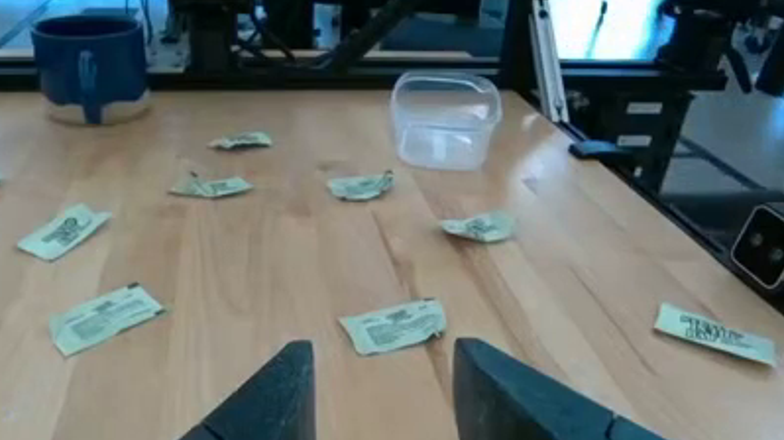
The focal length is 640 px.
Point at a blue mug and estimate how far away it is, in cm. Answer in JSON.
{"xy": [87, 46], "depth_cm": 57.1}
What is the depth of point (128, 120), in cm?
63.1
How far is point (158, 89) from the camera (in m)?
0.72
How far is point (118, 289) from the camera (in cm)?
38.6
